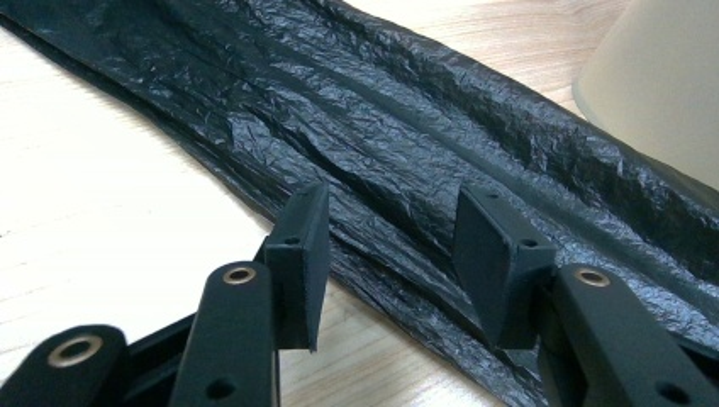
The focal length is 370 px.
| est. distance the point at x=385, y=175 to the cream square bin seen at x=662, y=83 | 5.0 in |
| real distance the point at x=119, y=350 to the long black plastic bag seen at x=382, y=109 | 5.3 in |
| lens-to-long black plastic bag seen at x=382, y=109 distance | 6.5 in |
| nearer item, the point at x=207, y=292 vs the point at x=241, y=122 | the point at x=207, y=292 |
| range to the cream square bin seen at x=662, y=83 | 6.2 in |
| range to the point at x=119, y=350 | 2.2 in |
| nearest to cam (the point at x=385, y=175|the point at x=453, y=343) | the point at x=453, y=343 |
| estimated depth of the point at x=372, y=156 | 5.9 in |
